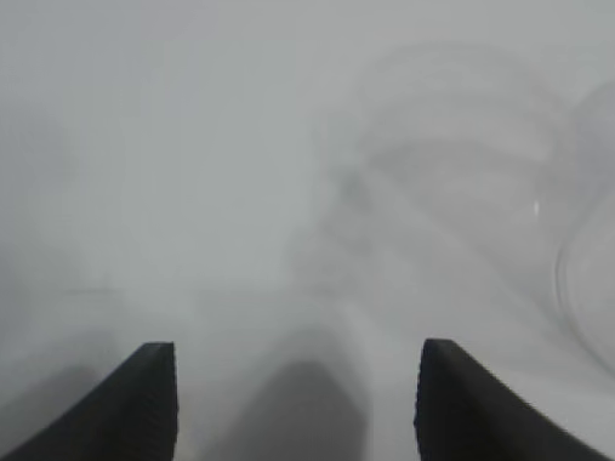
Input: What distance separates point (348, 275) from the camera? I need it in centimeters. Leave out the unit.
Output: 17.3
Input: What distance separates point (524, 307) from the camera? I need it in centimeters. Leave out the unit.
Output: 16.6
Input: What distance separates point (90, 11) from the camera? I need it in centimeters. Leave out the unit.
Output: 24.1
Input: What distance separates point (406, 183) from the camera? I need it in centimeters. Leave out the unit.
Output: 19.1
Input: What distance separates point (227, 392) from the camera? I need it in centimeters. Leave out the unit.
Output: 16.7
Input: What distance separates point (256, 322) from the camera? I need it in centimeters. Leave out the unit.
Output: 17.2
